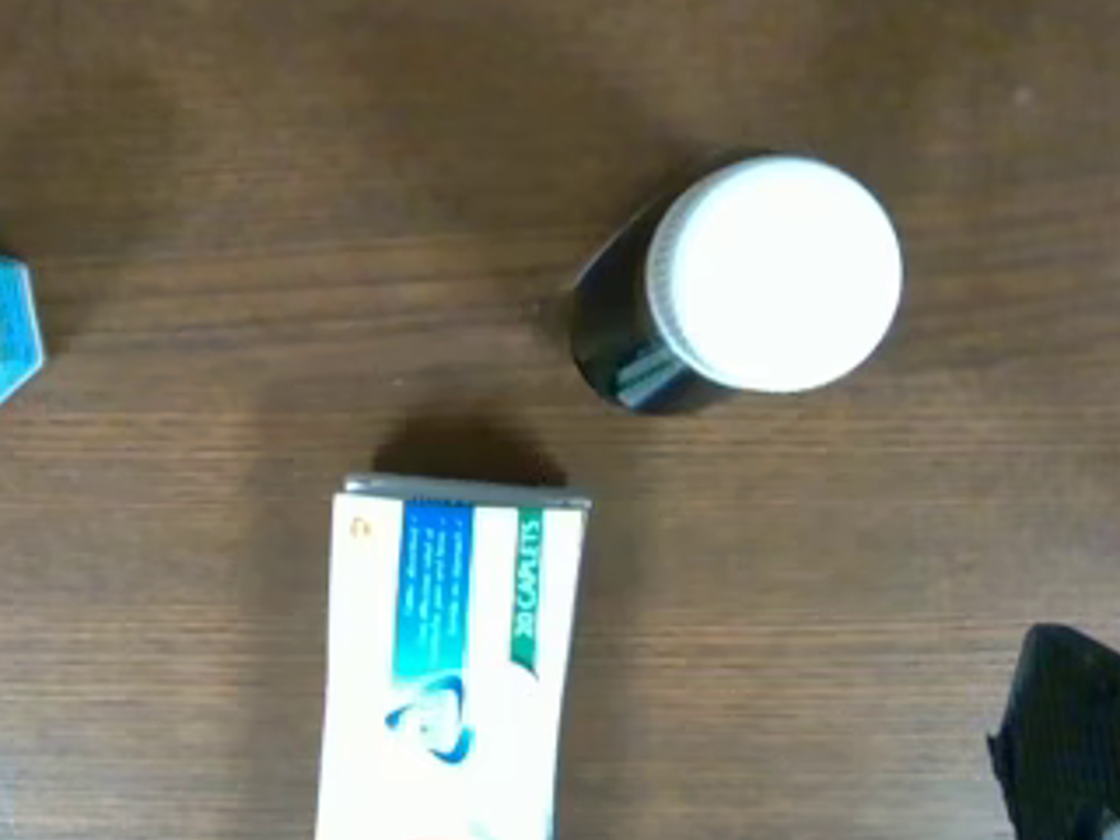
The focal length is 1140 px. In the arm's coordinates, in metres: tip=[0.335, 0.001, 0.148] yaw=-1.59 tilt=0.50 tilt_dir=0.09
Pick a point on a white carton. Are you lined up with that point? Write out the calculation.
White carton: at (449, 551)
Spot straight below the gripper: (497, 490)
Error right in the image: about -0.010 m
Error up in the image: about -0.011 m
Image right, in the arm's axes = (cos(yaw), sin(yaw)) = (cos(-1.59), sin(-1.59)) = (-0.019, -1.000)
Image up, in the arm's axes = (-sin(yaw), cos(yaw)) = (1.000, -0.019)
Move = error right * image right + error up * image up = -0.010 * (-0.019, -1.000) + (-0.011) * (1.000, -0.019) = (-0.011, 0.010) m
Target = tip + move = (0.335, 0.001) + (-0.011, 0.010) = (0.324, 0.011) m
Length of the move = sqrt((-0.011)^2 + 0.010^2) = 0.015 m
Lined up (within 0.02 m)? 0.015 < 0.02, so yes
